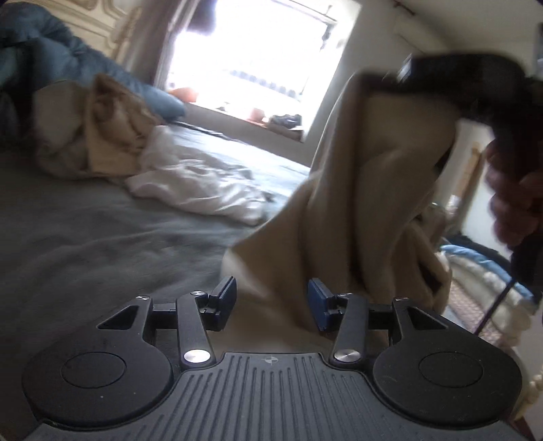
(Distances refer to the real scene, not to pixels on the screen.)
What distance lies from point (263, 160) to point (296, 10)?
222.9 cm

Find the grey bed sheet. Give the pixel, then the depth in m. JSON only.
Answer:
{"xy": [102, 237], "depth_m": 0.271}

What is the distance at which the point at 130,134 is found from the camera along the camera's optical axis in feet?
1.574

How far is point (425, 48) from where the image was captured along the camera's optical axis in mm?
1758

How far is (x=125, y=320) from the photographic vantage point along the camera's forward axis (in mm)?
77

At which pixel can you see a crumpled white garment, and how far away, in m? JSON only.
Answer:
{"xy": [200, 187], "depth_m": 0.505}

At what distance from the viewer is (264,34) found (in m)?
2.200

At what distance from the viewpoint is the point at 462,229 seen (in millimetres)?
1605

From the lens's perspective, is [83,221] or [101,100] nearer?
[83,221]

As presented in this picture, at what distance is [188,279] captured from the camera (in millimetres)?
280

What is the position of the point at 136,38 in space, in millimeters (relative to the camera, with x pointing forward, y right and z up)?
(1470, -1139, 1555)

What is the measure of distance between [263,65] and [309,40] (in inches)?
24.27

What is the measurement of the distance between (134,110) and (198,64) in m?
2.284

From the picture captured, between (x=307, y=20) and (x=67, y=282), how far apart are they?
10.133 feet

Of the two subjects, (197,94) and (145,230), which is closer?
(145,230)

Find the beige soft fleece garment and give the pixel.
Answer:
(383,190)

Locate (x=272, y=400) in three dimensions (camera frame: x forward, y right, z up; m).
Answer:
(0.047, 0.000, -0.040)

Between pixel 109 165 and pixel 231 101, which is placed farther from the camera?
pixel 231 101

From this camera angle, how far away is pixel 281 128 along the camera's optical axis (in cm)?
231.1

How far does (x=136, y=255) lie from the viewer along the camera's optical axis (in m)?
0.275
